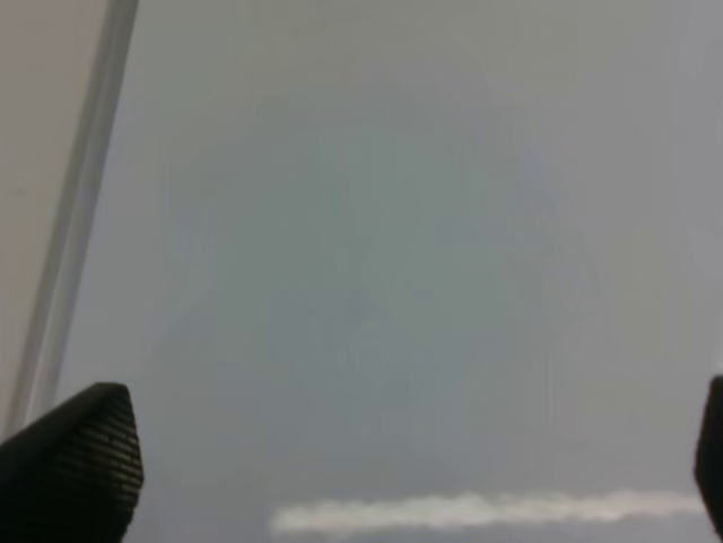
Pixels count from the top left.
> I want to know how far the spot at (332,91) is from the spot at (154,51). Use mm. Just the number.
128
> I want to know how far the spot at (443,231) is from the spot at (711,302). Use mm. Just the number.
156
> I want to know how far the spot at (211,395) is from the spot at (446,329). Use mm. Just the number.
137
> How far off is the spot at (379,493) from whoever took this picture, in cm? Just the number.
35.9
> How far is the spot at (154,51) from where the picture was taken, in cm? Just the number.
47.6
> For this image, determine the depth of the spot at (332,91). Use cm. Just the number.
45.7
